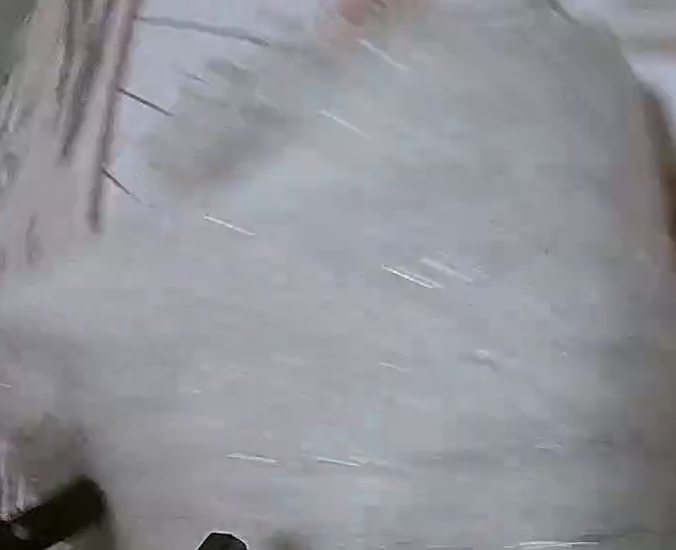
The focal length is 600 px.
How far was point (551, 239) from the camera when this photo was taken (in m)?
0.124

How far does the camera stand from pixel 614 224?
0.122 metres

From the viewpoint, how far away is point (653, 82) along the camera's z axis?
5.90 inches

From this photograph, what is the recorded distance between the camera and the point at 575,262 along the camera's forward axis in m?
0.120

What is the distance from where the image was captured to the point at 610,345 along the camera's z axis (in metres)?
0.111

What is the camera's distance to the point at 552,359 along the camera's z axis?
11.4cm

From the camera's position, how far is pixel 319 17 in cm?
26.5

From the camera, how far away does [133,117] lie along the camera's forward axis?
1.330 feet

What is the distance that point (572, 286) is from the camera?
118 millimetres

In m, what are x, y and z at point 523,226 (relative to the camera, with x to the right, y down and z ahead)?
(0.040, -0.011, 0.127)
